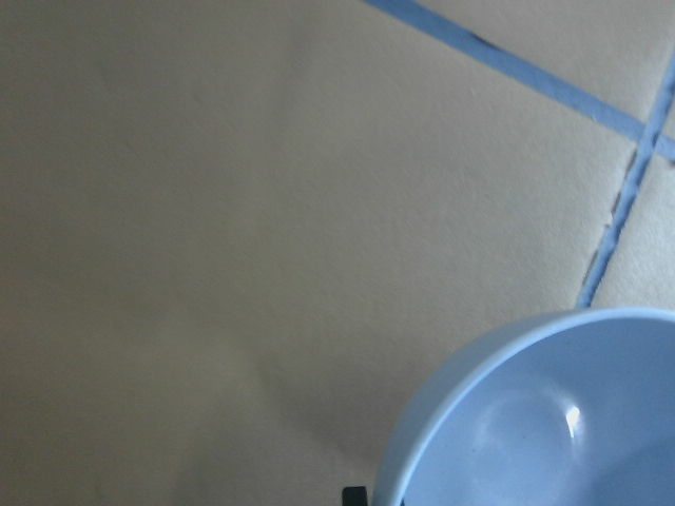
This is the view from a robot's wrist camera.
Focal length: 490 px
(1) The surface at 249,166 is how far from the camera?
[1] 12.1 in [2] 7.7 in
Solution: 2
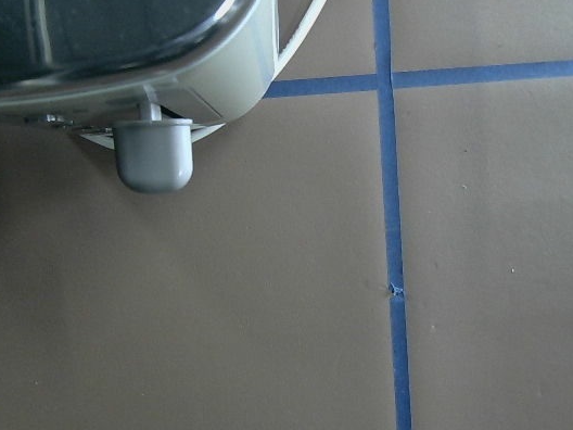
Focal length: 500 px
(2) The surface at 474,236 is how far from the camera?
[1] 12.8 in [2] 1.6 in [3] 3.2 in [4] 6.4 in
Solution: 1
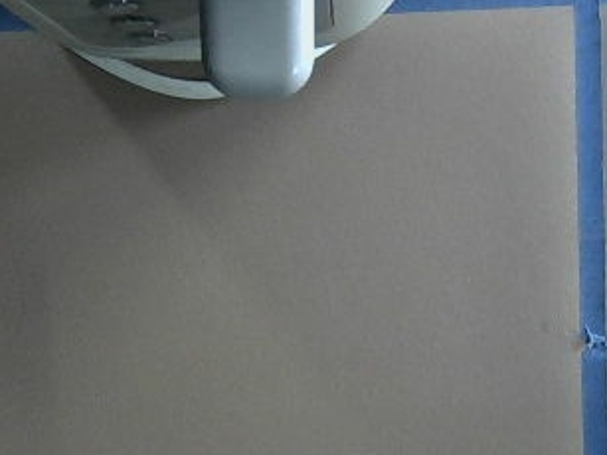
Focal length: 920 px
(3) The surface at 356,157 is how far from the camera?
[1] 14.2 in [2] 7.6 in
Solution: 1
